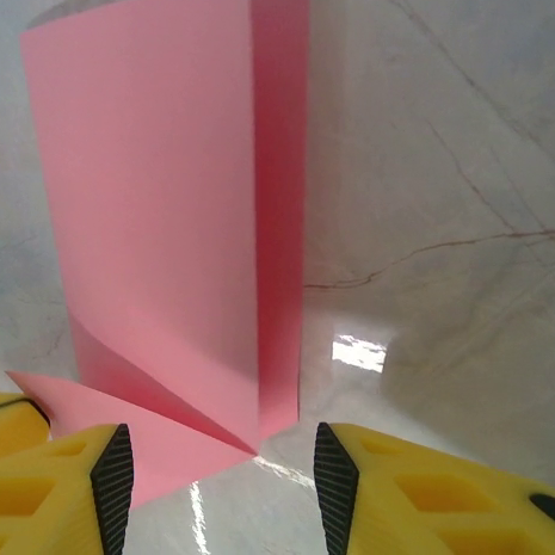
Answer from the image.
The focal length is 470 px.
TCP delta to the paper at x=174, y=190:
left 0.012 metres, up 0.039 metres and forward 0.045 metres
